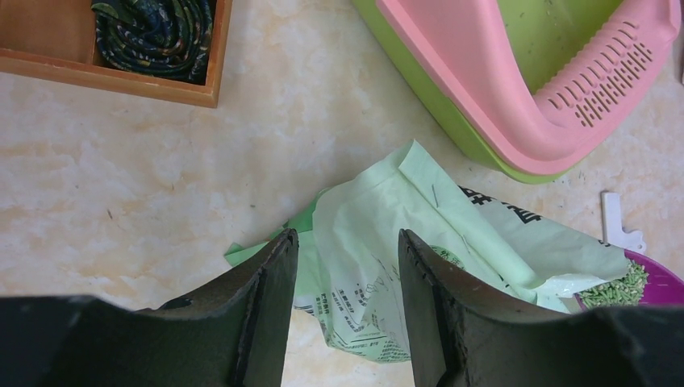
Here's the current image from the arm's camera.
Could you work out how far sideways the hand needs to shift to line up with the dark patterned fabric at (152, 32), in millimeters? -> Left by 145 millimeters
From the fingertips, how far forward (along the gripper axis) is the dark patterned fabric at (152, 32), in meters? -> 0.175 meters
